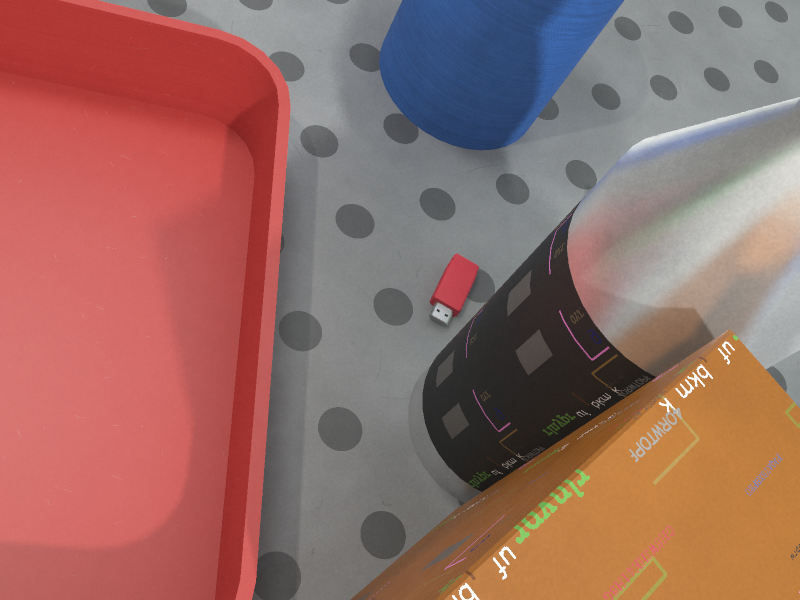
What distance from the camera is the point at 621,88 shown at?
0.453 metres

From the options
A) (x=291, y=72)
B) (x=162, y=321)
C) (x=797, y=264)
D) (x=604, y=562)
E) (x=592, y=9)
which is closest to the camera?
(x=604, y=562)

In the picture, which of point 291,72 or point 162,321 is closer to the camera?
point 162,321

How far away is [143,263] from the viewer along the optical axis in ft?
1.044

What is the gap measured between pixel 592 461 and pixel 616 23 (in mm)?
367

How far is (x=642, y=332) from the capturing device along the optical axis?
0.696ft

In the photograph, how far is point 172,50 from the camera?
1.064 ft

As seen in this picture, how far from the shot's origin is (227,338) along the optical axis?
12.44 inches

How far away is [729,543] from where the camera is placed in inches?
6.50

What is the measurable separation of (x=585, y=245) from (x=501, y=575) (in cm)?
9.9

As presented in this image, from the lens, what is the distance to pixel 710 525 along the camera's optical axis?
16.6cm

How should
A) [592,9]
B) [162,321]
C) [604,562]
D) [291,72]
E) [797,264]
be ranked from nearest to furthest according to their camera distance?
[604,562] → [797,264] → [162,321] → [592,9] → [291,72]

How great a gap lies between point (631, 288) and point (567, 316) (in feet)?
0.084

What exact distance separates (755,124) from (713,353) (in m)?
0.051

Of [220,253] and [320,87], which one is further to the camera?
[320,87]

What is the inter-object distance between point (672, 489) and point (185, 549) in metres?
0.168

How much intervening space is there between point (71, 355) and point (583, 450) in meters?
0.183

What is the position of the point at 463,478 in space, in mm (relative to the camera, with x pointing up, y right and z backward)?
(-61, 22, -307)

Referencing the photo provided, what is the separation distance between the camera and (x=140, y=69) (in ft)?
1.092

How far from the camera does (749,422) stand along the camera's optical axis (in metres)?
0.180

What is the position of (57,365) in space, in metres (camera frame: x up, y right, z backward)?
(-0.021, -0.111, -0.292)

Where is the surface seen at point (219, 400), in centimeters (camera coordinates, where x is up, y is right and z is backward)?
(-3.4, -6.1, -30.5)
